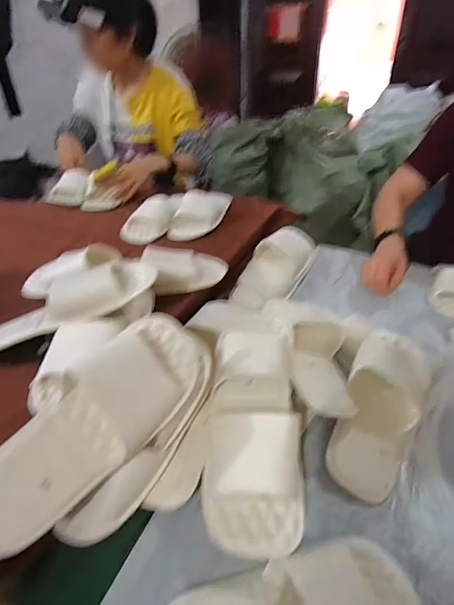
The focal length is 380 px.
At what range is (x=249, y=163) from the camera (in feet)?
7.85

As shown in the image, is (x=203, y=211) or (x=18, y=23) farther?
(x=18, y=23)

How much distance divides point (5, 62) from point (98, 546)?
2584mm

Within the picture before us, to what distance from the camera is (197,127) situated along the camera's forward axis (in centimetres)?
118.1

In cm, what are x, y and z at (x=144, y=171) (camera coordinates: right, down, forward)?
(-22.4, -35.6, 103.4)

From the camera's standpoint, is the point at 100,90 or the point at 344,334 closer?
the point at 344,334

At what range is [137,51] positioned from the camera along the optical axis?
107.9cm

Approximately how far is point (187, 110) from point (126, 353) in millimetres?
982

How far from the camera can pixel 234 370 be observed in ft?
1.66

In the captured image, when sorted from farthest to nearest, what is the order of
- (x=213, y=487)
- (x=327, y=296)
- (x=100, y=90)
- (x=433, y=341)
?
(x=100, y=90) > (x=327, y=296) > (x=433, y=341) > (x=213, y=487)

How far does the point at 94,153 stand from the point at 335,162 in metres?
1.41

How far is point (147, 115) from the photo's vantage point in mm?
1182

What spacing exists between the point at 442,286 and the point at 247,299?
418 mm

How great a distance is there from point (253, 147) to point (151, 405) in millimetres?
2251

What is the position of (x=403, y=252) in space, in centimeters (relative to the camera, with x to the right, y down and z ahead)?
(36.9, -10.5, 79.4)

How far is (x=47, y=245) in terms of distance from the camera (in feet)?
2.80

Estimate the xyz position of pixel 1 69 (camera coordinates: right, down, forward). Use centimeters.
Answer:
(-125.1, -129.5, 211.0)

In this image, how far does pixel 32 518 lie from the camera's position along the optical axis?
1.190 ft

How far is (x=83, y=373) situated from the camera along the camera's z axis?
40.1 centimetres

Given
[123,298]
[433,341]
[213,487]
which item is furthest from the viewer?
[433,341]

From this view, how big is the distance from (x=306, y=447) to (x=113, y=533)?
0.850 ft

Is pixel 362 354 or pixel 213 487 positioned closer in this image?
pixel 213 487

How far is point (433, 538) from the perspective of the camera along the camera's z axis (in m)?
0.41
